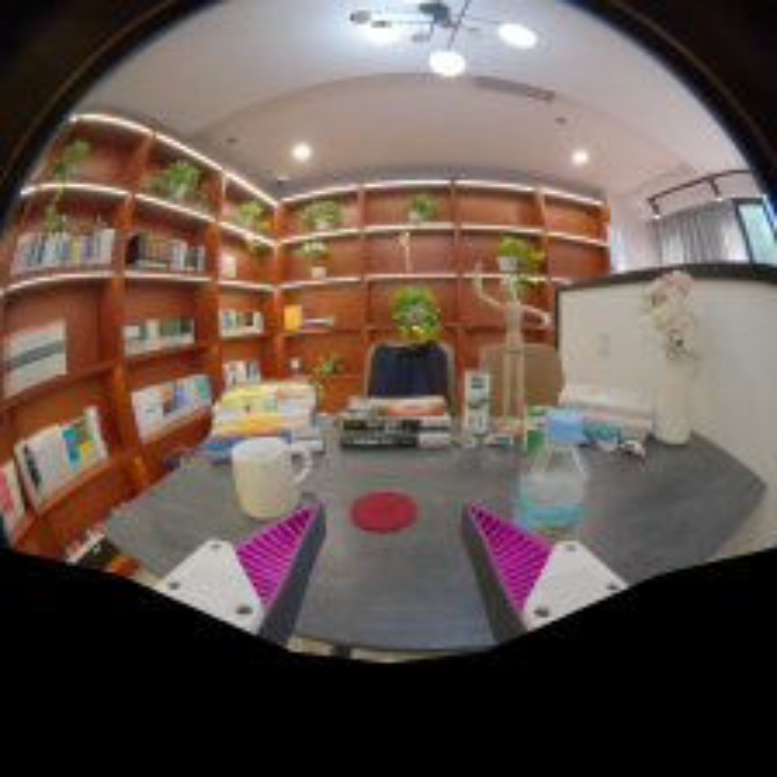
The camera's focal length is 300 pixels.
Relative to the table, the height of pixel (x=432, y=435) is 2.5 cm.
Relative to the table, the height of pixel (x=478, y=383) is 10.9 cm.
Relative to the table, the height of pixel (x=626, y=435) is 2.3 cm.
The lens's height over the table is 23.9 cm.
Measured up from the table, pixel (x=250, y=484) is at 5.5 cm.
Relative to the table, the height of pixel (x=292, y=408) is 7.4 cm.
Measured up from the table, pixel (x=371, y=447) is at 0.0 cm.
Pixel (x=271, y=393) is 10.2 cm above the table.
